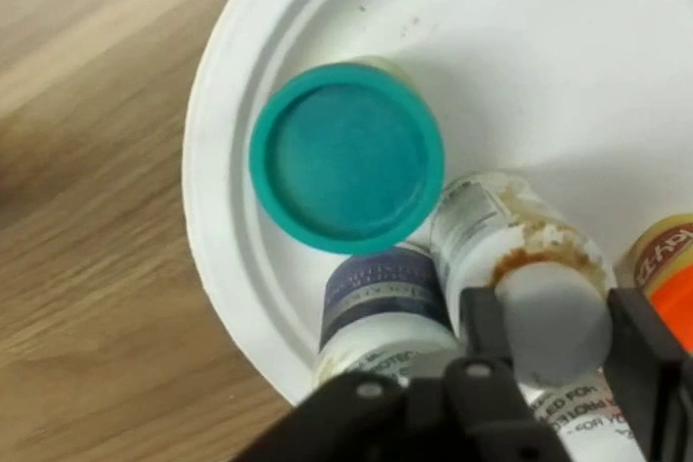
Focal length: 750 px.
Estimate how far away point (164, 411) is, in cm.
29.9
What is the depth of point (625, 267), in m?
0.26
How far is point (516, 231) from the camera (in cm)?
18.0
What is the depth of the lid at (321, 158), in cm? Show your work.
Physical span: about 5.0 cm
Opposite edges: (249, 158), (443, 158)
Span in the image = 443 - 249 = 194 px
Distance = focal length * physical span / span in the image = 750 * 5.0 / 194 = 19.3 cm
